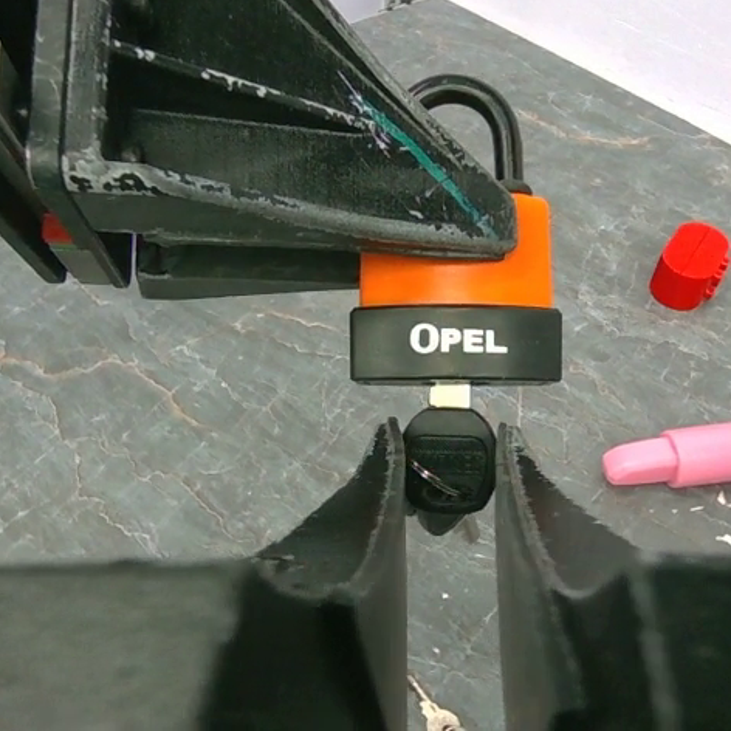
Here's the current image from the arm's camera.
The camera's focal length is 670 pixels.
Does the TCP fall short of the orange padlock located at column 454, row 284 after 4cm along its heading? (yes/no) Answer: no
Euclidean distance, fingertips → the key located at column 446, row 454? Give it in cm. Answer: approximately 1.3cm
